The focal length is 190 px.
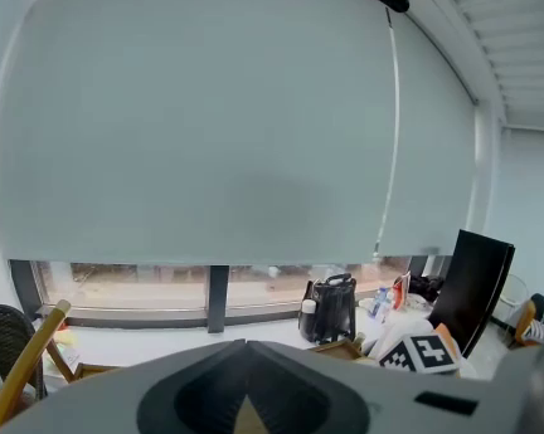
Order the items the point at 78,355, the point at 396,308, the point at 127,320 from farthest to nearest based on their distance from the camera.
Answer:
the point at 396,308, the point at 127,320, the point at 78,355

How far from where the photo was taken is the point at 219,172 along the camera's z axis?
610mm

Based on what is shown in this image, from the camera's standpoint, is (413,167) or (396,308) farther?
(396,308)

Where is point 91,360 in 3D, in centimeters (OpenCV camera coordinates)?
(-67.0, 52.4, 38.9)

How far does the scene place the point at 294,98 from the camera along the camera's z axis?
2.220 ft

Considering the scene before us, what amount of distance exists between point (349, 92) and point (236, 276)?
105.9 centimetres

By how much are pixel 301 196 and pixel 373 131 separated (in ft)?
1.69

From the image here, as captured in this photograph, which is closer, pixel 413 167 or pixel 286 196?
pixel 286 196

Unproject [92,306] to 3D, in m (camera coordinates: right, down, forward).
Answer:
(-0.885, 0.421, 0.622)

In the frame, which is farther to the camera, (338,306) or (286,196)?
(338,306)

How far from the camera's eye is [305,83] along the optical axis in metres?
0.69

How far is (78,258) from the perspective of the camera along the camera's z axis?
1.449 ft

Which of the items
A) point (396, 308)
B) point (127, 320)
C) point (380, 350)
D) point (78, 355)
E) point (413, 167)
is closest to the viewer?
point (78, 355)

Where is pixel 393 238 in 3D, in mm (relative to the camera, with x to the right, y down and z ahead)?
(728, 108, 1060)

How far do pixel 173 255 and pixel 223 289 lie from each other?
0.26m

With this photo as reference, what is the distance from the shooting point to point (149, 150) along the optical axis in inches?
20.02

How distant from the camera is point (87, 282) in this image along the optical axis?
65.2cm

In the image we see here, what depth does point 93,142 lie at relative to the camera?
0.43 meters

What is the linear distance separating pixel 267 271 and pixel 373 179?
0.76m

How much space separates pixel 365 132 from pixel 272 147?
1.596ft

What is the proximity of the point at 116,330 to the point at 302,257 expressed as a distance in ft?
3.01

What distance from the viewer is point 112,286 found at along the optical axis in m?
0.71

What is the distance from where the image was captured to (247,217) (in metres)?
0.67
